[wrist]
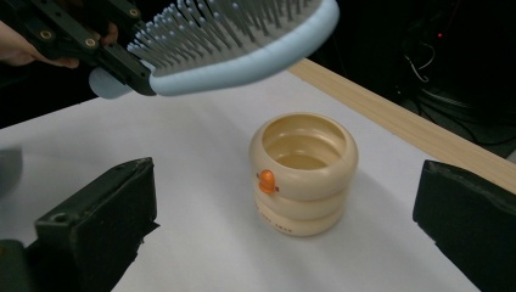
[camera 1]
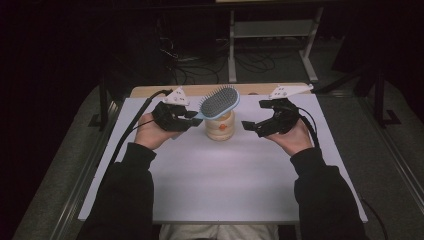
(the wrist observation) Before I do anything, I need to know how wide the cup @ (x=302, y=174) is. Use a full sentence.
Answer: A gripper closing on the cup @ (x=302, y=174) needs an opening of about 9.3 centimeters.
